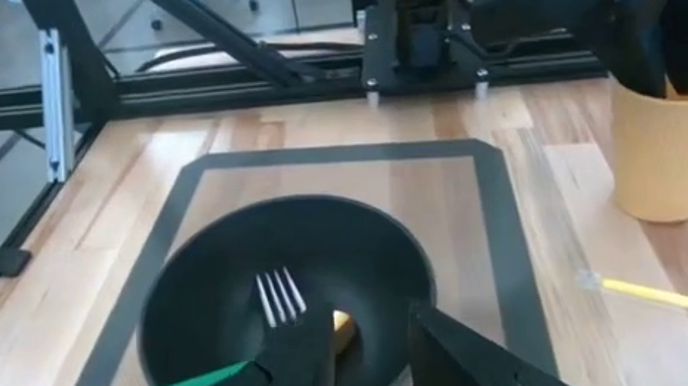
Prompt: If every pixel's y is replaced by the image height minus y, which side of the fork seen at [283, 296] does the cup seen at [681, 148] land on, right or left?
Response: right

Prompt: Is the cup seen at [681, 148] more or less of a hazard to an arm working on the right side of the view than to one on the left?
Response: more

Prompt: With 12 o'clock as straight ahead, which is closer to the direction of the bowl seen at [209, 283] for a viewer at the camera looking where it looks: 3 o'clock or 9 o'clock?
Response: 9 o'clock

